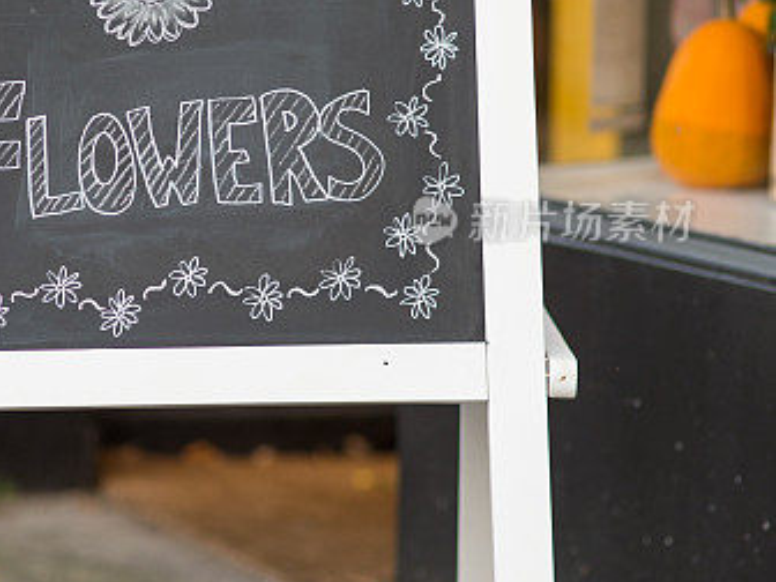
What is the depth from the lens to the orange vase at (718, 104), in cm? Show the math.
Opposite edges: (711, 19), (711, 190)
True size across the line of sight ≈ 32.8 cm
Apparent size = 190 - 19 = 171 px
Focal length ≈ 2560 px
Depth = focal length * true size / apparent size = 2560 * 32.8 / 171 = 491.0 cm
